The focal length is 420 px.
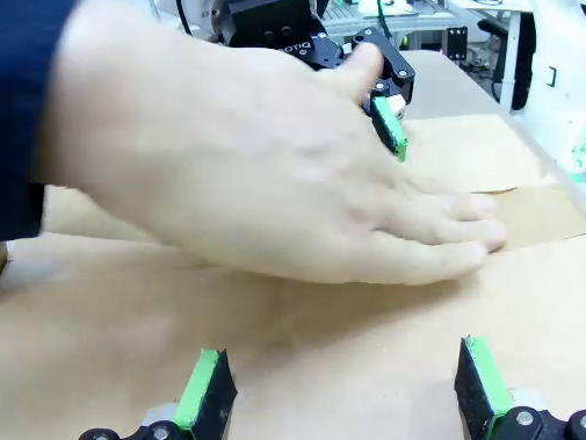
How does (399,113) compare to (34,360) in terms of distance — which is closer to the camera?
(34,360)

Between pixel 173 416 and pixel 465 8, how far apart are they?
1717mm

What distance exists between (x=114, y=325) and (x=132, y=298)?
16 mm

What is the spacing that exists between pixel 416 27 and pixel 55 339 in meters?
1.62

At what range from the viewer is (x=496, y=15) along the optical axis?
1.70 meters

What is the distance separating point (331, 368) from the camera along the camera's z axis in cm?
14.5

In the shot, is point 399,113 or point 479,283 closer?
point 479,283

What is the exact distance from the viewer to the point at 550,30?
525 millimetres

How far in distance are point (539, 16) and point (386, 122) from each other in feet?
1.74

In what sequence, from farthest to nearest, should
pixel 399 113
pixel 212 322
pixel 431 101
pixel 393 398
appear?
pixel 431 101, pixel 399 113, pixel 212 322, pixel 393 398

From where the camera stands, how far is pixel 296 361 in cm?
14.9

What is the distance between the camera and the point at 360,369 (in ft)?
0.47

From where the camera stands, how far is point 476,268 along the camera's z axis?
0.17 meters

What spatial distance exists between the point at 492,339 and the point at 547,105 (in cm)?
60.3

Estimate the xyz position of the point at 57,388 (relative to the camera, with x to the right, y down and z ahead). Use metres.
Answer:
(-0.098, 0.069, 0.146)

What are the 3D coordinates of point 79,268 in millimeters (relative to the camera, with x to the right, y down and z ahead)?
(-114, 25, 204)

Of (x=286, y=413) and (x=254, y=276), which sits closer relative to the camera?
(x=286, y=413)

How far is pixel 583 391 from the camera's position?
4.62 inches

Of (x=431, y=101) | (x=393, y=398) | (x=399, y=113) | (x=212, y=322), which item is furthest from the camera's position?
(x=431, y=101)

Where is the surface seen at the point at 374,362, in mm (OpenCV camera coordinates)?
(29, 51, 144)

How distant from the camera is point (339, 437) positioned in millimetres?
124

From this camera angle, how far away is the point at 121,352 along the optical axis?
15.9cm

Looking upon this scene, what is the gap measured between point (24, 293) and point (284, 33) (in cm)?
22.6
